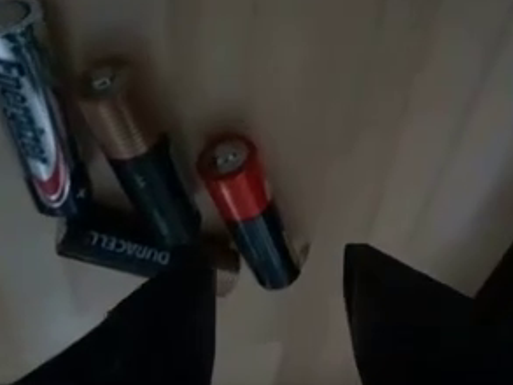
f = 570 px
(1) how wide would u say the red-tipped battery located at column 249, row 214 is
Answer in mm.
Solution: 12 mm.
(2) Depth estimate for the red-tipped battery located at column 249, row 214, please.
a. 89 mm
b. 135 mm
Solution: b. 135 mm
